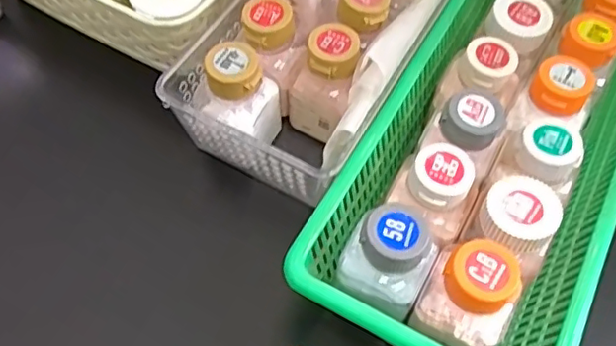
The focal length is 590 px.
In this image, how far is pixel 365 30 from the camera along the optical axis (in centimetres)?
34.0

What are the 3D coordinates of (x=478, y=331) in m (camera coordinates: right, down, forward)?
(0.079, 0.074, 0.273)

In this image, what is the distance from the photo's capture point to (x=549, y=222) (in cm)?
26.9

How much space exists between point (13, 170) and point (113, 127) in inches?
3.32

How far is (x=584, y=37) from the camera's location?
331 millimetres

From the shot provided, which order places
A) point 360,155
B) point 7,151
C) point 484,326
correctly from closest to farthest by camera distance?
point 484,326 < point 360,155 < point 7,151

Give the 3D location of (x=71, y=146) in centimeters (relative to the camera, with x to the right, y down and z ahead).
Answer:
(-19.5, -2.2, 48.5)

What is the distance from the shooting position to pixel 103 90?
0.47 metres

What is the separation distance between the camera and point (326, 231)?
297 mm

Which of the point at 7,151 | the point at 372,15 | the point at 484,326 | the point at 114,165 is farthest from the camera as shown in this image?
the point at 114,165

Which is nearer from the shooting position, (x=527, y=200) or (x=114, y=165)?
(x=527, y=200)

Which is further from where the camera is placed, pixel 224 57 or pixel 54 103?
pixel 54 103

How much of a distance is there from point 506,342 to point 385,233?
102 mm

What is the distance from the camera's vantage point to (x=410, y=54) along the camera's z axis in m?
0.33

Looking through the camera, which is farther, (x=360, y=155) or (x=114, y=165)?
(x=114, y=165)

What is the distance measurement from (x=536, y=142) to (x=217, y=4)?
0.681 feet

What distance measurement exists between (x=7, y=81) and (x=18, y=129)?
39mm

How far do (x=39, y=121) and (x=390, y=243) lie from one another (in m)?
0.33

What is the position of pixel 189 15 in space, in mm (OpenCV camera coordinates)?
(-73, -97, 361)

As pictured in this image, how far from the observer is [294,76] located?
1.153ft

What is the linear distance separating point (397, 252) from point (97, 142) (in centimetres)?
32.6

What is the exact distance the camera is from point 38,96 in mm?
460

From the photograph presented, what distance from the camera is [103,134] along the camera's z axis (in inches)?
19.46
